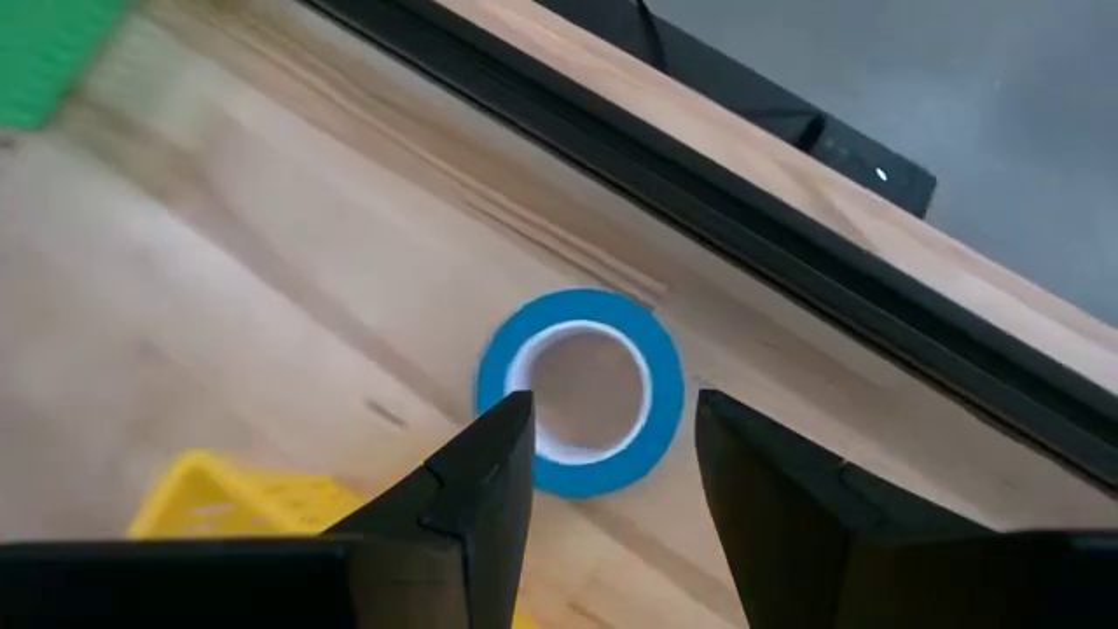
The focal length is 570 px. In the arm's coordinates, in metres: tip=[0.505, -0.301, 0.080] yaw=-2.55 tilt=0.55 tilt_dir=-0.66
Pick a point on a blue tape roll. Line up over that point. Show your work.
Blue tape roll: at (582, 392)
Going straight down, the gripper lands at: (642, 410)
Gap right in the image: about -0.021 m
Gap up in the image: about 0.005 m
Image right, in the arm's axes = (cos(yaw), sin(yaw)) = (cos(-2.55), sin(-2.55)) = (-0.830, -0.558)
Image up, in the arm's axes = (-sin(yaw), cos(yaw)) = (0.558, -0.830)
Move = gap right * image right + gap up * image up = -0.021 * (-0.830, -0.558) + 0.005 * (0.558, -0.830) = (0.020, 0.008) m
Goal = tip + move = (0.505, -0.301) + (0.020, 0.008) = (0.525, -0.293) m
Distance to move = sqrt(0.020^2 + 0.008^2) = 0.022 m
Lined up already (within 0.02 m)? 0.022 >= 0.02, so no
